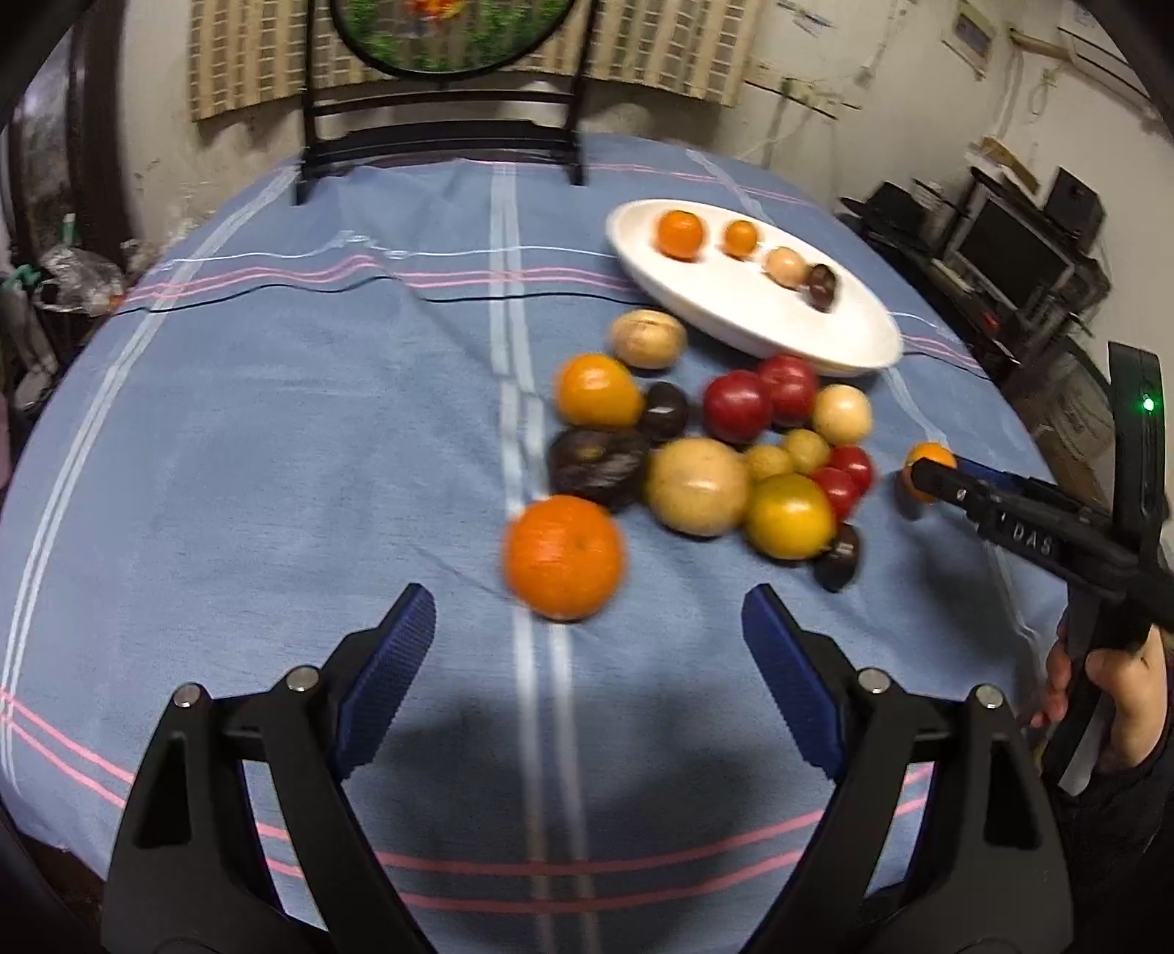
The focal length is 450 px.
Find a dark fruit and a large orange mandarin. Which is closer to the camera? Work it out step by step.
Dark fruit: pixel (593, 465), depth ≈ 17.9 cm
Large orange mandarin: pixel (564, 548), depth ≈ 14.8 cm
Comparison: 14.8 < 17.9
Closer to the camera: large orange mandarin
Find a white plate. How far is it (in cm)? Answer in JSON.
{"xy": [723, 296], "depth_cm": 32.2}
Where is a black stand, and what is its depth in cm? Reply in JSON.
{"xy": [548, 144], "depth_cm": 46.7}
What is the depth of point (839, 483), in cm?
19.4
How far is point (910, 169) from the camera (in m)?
0.989
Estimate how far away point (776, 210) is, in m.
0.485
